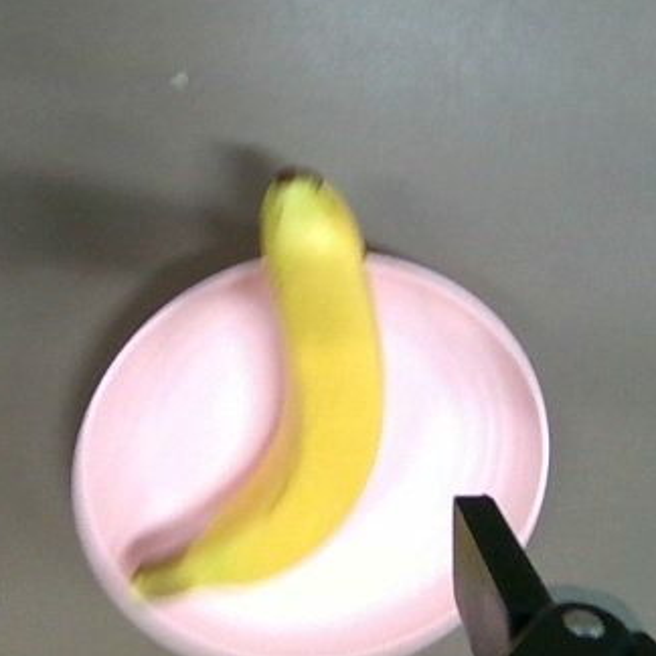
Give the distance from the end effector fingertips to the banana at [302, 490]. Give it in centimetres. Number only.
13.8
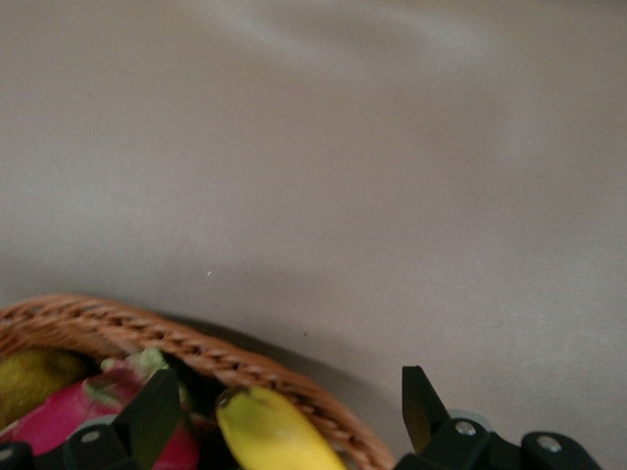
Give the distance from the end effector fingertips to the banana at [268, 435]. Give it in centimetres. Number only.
3.0
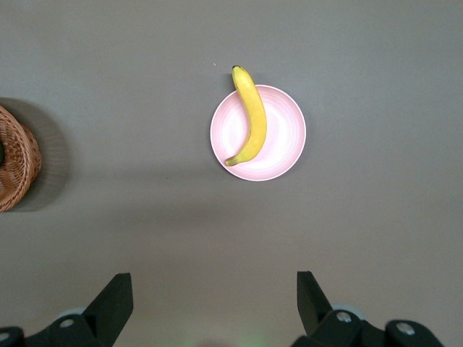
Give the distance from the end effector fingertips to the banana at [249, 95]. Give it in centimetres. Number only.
42.1
